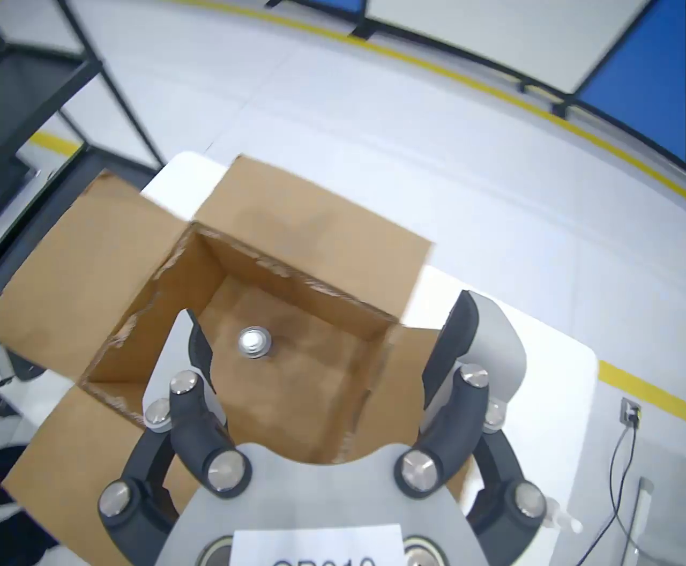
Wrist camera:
> Checking: how far is the spot at 285,342 from my camera right now? (Unit: metres) Round it.
0.45
> Determine whether the spot at 593,378 is positioned at a distance of less than 0.3 metres from the camera.
no
> I'd like the distance from the camera to the spot at 574,219. (Unit: metres) Round it.
1.41
> Given the spot at 239,422 and the spot at 439,236, return the one farther from the camera.
spot at 439,236
> What's the depth of the spot at 395,324 in this frame? (Unit: metres) Round it.
0.32
